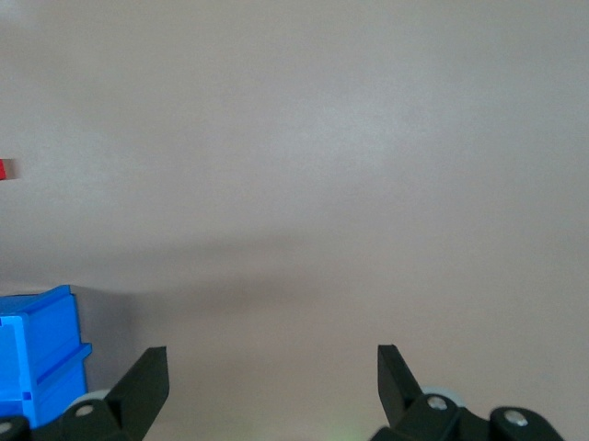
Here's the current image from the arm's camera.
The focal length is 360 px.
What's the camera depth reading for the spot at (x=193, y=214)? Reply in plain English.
The distance between the lens and the spot at (x=193, y=214) is 0.637 m.

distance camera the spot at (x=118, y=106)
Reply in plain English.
In this image, the depth of the spot at (x=118, y=106) is roughly 0.614 m.

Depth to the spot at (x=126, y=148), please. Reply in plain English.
From the viewpoint of this photo, the spot at (x=126, y=148) is 0.623 m away.

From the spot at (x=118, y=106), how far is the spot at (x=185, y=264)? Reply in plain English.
Straight-line distance, the spot at (x=118, y=106) to the spot at (x=185, y=264): 0.301 m.

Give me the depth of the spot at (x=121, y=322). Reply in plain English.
The camera is separated from the spot at (x=121, y=322) by 0.666 m.

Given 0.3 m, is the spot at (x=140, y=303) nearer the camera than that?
no

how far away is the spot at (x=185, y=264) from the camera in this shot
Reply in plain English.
In this image, the depth of the spot at (x=185, y=264) is roughly 0.649 m.

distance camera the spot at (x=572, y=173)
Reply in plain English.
The depth of the spot at (x=572, y=173) is 0.611 m.

